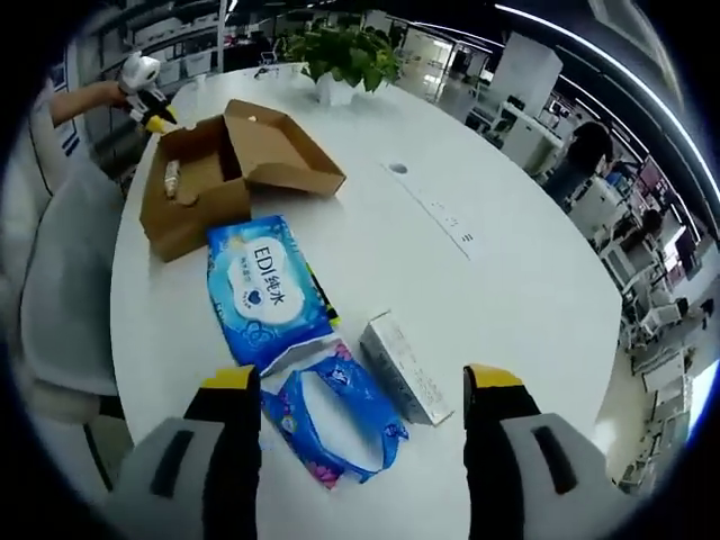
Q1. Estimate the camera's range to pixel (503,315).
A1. 312 mm

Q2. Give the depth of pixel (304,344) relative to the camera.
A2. 206 mm

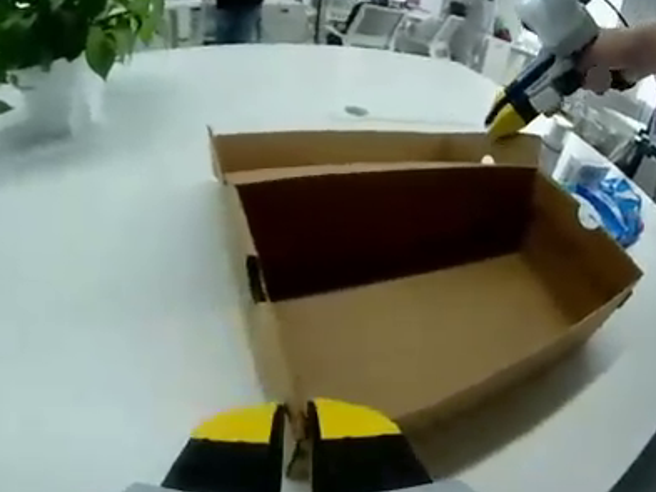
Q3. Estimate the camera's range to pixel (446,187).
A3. 271 mm

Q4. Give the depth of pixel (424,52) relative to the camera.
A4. 2823 mm

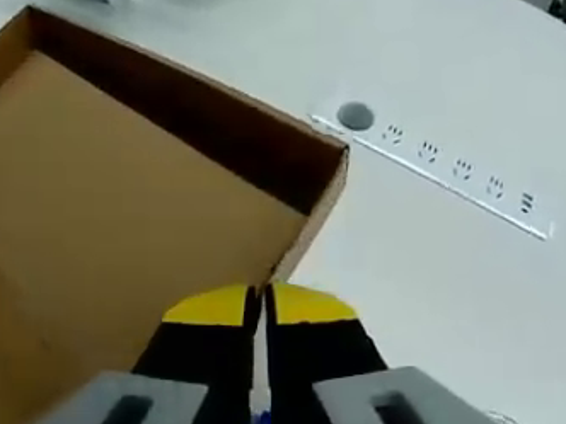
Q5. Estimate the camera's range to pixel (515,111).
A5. 386 mm

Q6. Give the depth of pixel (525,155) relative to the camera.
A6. 350 mm

